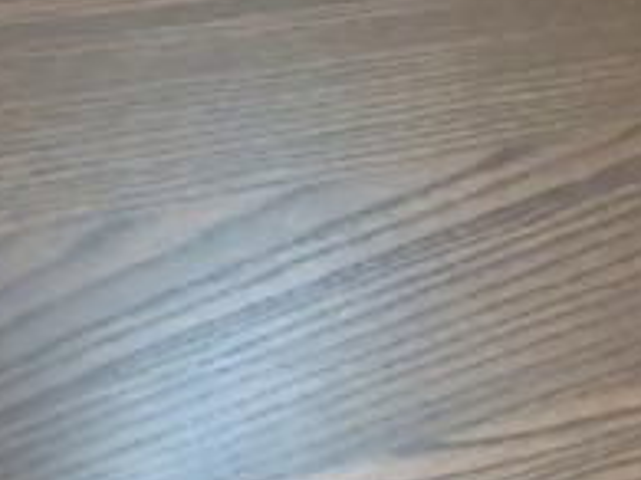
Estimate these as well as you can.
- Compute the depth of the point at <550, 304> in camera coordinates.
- Estimated at 48.0 cm.
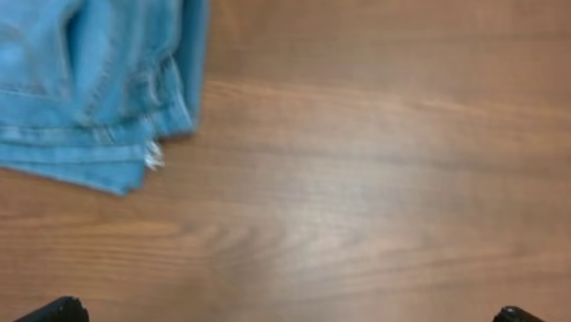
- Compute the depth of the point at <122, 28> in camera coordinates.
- Estimated at 43.3 cm.
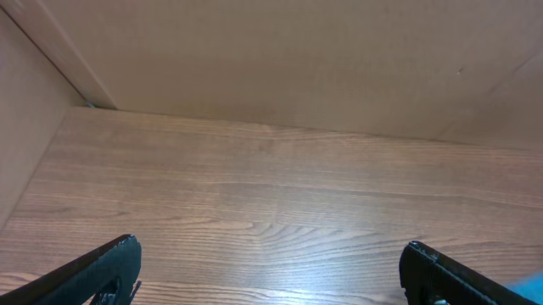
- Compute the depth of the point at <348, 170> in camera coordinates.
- Estimated at 65.8 cm.
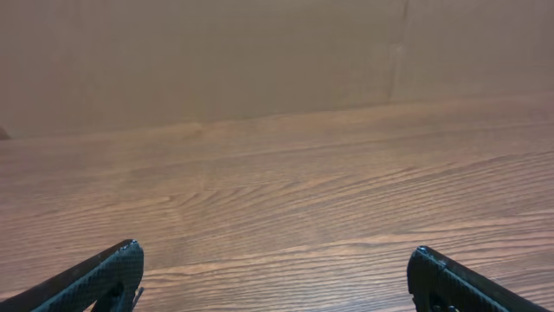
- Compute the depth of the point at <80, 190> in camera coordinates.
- Estimated at 41.9 cm.
